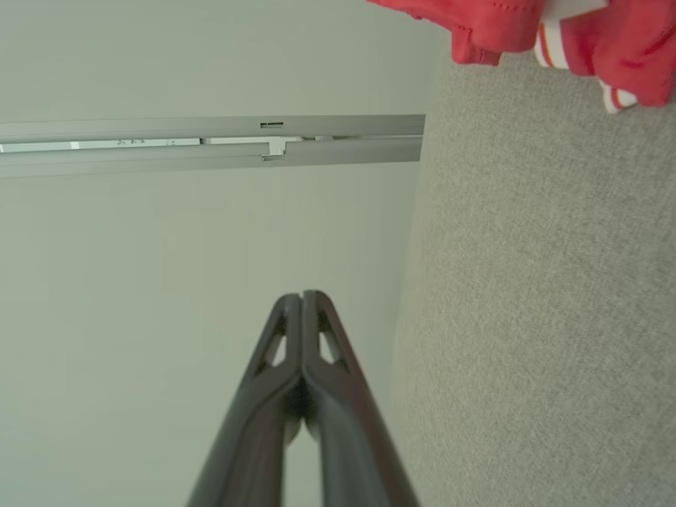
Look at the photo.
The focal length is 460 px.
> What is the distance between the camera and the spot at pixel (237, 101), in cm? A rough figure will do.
That's 64cm.
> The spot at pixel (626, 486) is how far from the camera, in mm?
174mm or so.
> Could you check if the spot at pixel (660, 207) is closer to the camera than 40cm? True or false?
true
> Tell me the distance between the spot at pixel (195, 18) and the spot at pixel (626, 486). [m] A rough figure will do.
That's roughly 0.64m.
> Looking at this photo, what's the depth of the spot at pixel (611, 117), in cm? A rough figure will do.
Close to 18cm.
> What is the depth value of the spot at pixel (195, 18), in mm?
Its depth is about 580mm.
